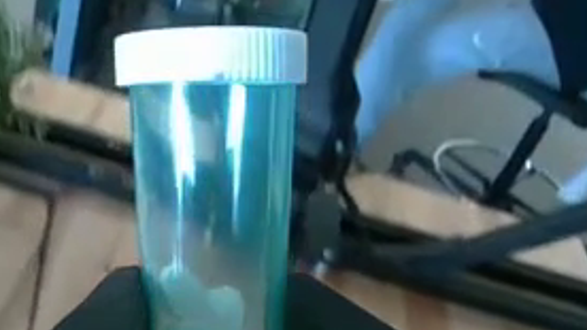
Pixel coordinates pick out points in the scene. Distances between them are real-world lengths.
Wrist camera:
Query: Please estimate how far the spot at pixel (203, 162) lies from the spot at pixel (135, 13). Roughly is fine.
Result: 2540 mm
Query: Please estimate how far the spot at pixel (413, 303) lies from the spot at pixel (160, 288). Roughly is fine.
Result: 590 mm
Query: Please estimate how far the spot at pixel (492, 56) lies from the spot at pixel (320, 241). Roughly is fine.
Result: 1172 mm
Query: The spot at pixel (492, 56) and the spot at pixel (320, 241): which of them is farther from the lens?
Result: The spot at pixel (492, 56)
Query: Find the distance between the spot at pixel (413, 303) and the camera. Roughly is fine.
Result: 662 mm
Query: Distance of the spot at pixel (135, 13) from the lens? Roughly is fine.
Result: 2504 mm
